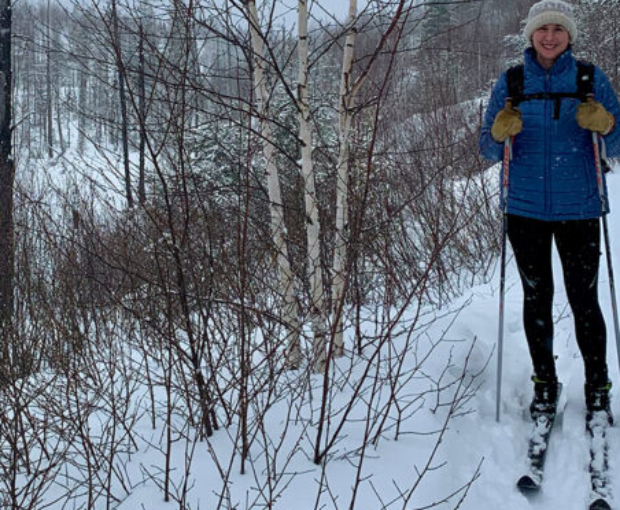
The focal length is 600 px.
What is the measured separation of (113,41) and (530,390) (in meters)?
3.07

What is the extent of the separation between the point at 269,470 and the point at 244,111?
157 cm

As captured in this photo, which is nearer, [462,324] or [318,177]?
[462,324]

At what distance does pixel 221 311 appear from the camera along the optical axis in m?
3.17

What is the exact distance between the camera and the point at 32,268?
685 centimetres

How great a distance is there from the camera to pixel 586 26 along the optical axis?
975 inches

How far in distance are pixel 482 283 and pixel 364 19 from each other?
437 centimetres

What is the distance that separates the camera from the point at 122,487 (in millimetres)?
2445

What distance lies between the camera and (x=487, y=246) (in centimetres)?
807

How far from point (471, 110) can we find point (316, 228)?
11.8 metres

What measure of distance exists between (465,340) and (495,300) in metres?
1.59

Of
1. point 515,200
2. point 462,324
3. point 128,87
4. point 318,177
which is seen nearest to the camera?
point 128,87

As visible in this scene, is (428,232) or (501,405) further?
(428,232)

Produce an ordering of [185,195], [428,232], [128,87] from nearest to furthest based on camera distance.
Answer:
[128,87] < [185,195] < [428,232]

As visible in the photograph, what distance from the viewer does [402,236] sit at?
738 centimetres

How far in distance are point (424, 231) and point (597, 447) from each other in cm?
440

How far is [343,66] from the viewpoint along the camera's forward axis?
298 centimetres

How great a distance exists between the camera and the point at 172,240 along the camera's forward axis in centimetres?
239

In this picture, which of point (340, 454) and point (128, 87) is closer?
point (128, 87)

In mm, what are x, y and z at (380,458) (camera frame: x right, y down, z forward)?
(303, 896, 2765)

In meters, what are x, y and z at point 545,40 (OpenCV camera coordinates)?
(1.19, -1.10, 3.11)

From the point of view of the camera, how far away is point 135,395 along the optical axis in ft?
12.1

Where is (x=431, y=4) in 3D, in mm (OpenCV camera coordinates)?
(563, -1175, 2802)
